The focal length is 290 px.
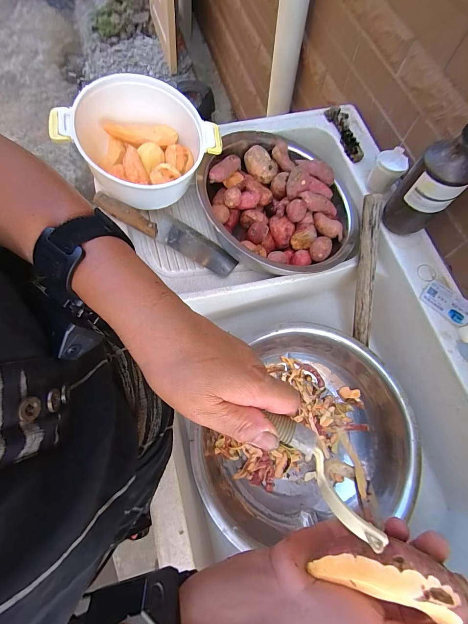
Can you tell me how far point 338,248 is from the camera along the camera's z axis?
594 mm

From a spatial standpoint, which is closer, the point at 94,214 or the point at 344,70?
the point at 94,214

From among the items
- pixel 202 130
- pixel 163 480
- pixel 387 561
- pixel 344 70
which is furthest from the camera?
pixel 344 70

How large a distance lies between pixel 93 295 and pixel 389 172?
1.932 ft

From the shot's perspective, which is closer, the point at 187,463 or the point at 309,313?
the point at 187,463

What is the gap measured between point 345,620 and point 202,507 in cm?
37.2

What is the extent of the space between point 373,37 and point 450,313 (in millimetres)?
563

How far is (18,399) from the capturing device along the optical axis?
0.555ft

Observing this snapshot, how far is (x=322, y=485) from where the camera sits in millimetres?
196

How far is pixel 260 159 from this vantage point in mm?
630

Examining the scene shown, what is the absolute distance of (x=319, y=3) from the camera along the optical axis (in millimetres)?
728

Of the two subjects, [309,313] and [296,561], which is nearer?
[296,561]

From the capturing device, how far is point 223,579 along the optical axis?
20.8 centimetres

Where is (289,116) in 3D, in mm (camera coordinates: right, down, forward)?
(126, -448, 674)

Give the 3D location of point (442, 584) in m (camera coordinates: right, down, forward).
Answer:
(0.128, 0.167, 0.181)

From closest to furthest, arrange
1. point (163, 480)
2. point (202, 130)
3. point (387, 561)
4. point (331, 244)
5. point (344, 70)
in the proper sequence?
point (387, 561)
point (163, 480)
point (202, 130)
point (331, 244)
point (344, 70)

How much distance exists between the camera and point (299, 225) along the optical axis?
61.6 cm

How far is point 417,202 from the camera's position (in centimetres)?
48.7

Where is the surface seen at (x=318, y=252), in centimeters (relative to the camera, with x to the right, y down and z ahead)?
(16.7, -11.9, 58.4)

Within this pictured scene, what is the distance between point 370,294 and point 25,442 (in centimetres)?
59.6

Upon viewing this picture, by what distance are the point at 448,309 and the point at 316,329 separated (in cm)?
23.2

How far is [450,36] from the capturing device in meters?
0.451

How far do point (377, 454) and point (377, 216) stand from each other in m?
0.475
